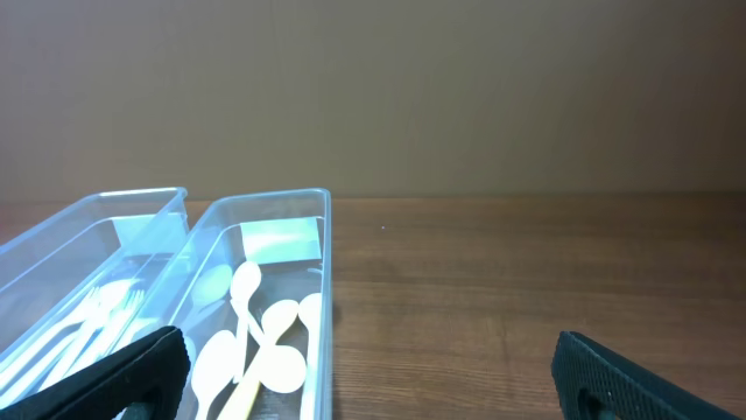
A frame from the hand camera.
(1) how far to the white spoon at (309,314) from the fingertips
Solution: 28.9 cm
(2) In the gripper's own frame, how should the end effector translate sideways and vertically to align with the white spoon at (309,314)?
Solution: 6.0 cm left, 17.6 cm down
